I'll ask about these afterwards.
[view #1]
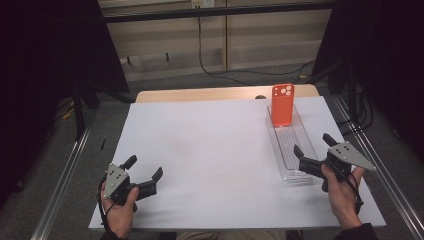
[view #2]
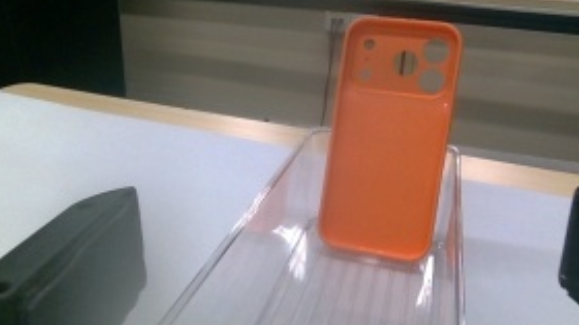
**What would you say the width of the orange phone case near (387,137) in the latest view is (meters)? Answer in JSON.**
{"answer_m": 0.075}

